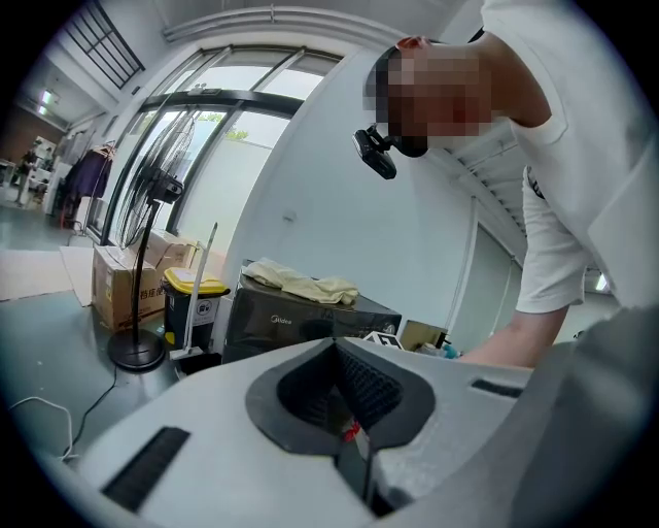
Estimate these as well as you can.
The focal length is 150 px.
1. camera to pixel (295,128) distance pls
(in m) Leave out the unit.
1.197
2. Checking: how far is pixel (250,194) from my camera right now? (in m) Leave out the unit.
1.154
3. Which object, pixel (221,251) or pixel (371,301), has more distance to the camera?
pixel (221,251)
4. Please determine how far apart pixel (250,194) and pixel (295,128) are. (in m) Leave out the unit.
0.787
